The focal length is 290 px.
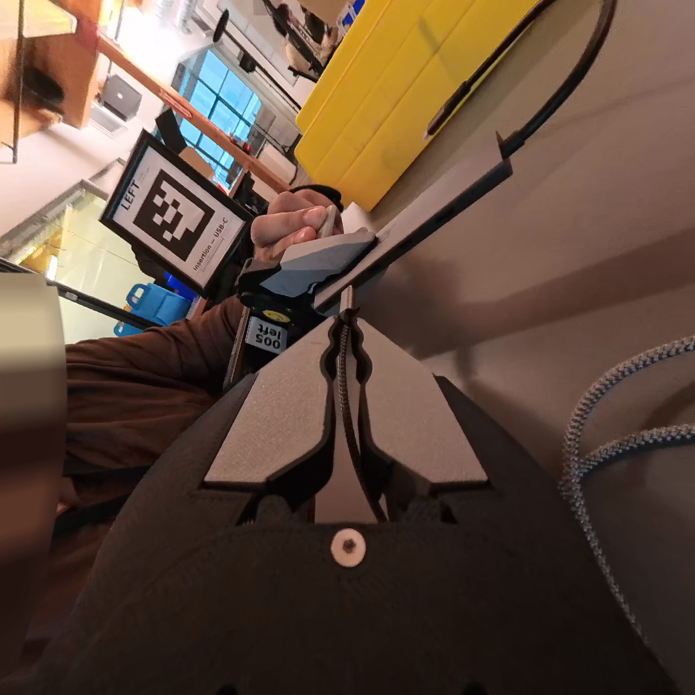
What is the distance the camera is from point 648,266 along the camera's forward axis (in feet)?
0.375

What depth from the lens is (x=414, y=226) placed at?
0.127 m

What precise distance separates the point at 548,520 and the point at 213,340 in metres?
0.456

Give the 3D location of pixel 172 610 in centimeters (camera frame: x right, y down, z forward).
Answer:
(-2.6, 3.8, 4.3)

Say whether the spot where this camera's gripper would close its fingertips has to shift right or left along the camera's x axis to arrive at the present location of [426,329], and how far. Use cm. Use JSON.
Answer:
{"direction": "right", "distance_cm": 5.2}

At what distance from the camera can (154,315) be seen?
1.769 metres

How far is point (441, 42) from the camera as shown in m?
0.242

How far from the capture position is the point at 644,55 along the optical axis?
0.155m

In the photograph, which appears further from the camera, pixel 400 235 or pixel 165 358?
pixel 165 358

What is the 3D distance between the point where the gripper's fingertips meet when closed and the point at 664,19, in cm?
23.3

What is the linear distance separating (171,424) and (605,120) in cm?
46.3

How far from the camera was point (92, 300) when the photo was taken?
1132 mm

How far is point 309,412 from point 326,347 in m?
0.032

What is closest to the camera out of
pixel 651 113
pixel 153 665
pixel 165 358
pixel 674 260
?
pixel 153 665

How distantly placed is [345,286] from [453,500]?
124 millimetres

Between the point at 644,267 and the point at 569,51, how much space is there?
0.196 m

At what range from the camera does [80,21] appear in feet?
11.410

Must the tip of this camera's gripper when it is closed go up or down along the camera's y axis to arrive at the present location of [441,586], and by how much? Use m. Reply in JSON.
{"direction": "down", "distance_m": 0.052}

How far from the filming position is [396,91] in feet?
0.850

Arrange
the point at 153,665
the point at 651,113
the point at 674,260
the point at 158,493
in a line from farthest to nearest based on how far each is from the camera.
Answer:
the point at 651,113 > the point at 674,260 > the point at 158,493 > the point at 153,665

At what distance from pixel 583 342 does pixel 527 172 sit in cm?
12.7

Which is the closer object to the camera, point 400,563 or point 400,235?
point 400,563

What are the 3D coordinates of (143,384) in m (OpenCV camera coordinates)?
(-0.268, 0.049, 0.383)

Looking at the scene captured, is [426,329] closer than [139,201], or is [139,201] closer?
[426,329]

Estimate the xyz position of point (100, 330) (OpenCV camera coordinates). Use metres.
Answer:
(-2.864, -0.195, 3.380)

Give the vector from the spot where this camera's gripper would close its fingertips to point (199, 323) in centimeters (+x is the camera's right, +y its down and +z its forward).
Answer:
(-22.3, -2.1, 28.8)

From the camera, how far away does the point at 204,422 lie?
0.255 feet
